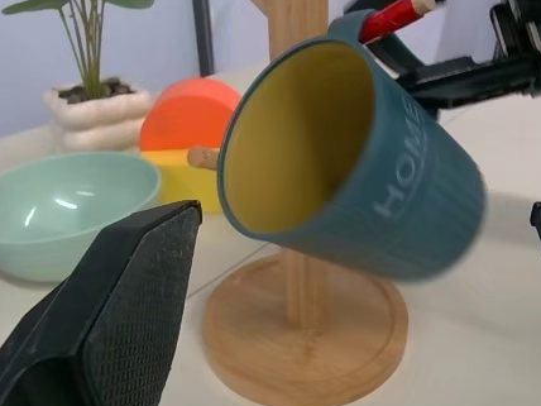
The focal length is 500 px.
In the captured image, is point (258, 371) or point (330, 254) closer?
point (330, 254)

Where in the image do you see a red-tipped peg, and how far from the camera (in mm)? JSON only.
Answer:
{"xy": [397, 15], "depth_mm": 192}

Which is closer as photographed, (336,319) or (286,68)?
(286,68)

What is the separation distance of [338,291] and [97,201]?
22.0 cm

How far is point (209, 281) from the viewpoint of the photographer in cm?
35.9

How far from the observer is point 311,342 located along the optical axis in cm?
29.1

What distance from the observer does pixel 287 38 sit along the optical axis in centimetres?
22.2

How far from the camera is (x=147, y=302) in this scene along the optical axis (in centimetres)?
7.7

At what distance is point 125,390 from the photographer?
7.0 centimetres

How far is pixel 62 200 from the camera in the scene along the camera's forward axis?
425 mm

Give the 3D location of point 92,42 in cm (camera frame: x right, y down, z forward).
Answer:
(-18.1, -16.5, 52.5)

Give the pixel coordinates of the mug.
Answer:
(348, 161)

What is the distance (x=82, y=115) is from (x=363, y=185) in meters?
0.397

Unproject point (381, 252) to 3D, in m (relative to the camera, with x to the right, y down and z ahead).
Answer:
(0.042, 0.018, 0.186)

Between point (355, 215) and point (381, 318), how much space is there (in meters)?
0.157

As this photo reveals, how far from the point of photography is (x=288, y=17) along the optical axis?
0.217 metres

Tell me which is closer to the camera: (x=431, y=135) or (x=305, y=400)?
(x=431, y=135)

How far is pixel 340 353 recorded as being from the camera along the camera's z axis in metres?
0.282

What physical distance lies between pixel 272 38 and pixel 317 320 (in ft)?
0.543
